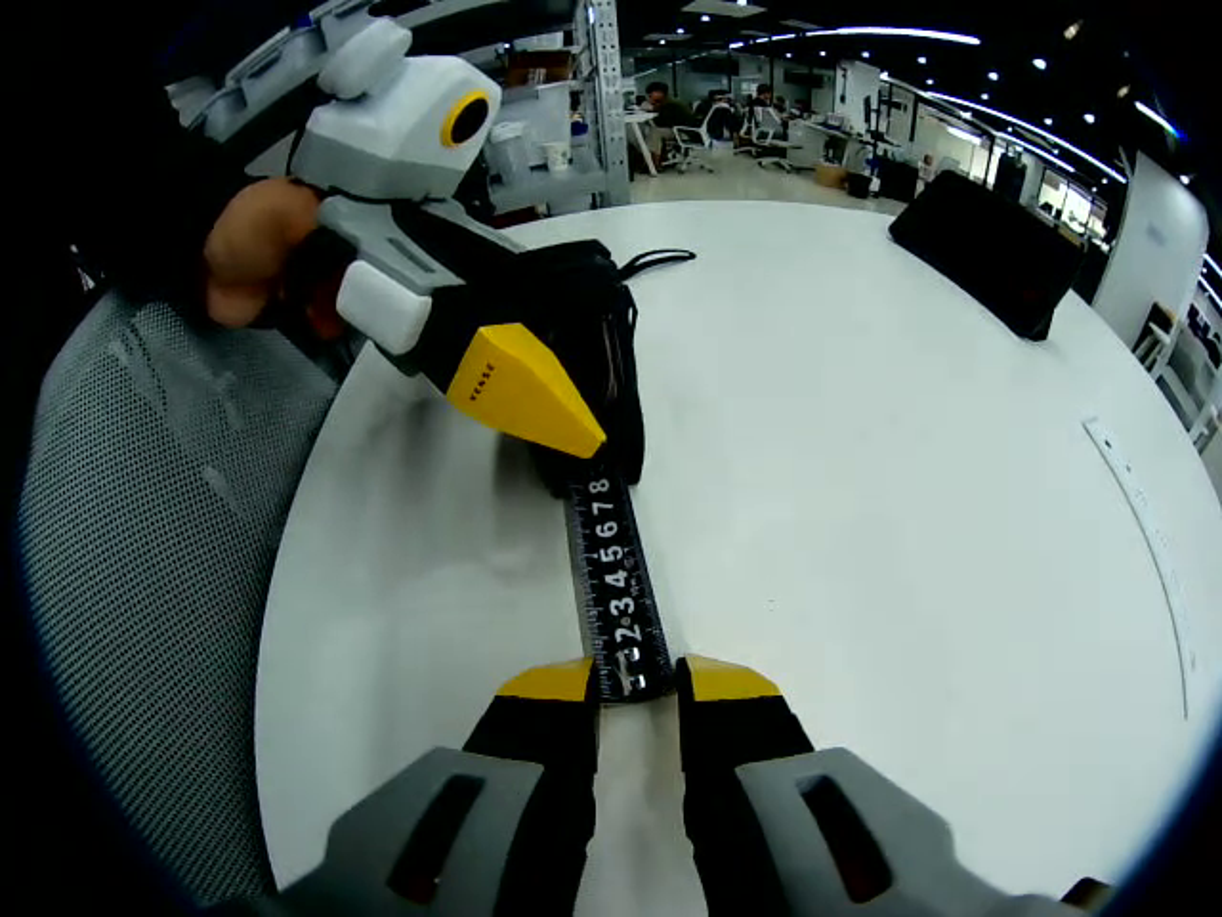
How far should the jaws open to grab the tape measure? About 0.023 metres
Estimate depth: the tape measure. About 0.116 metres
